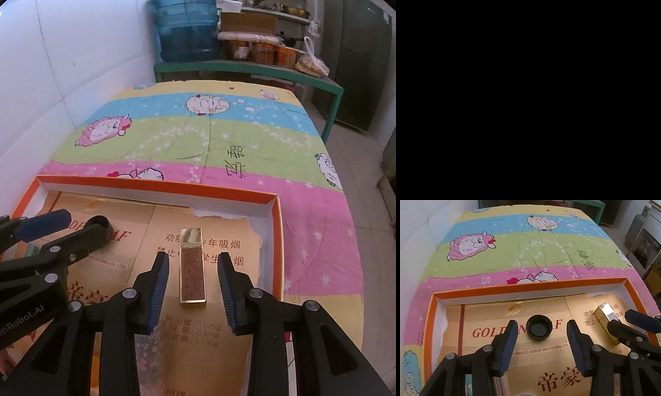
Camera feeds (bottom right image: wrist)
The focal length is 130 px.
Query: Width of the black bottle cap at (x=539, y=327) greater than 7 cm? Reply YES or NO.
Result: NO
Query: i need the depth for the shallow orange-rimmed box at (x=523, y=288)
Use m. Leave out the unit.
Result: 0.159
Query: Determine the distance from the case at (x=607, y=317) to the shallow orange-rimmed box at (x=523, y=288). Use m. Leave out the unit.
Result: 0.115
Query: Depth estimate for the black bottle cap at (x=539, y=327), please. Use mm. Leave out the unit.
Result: 150
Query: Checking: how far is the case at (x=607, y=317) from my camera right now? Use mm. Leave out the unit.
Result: 153
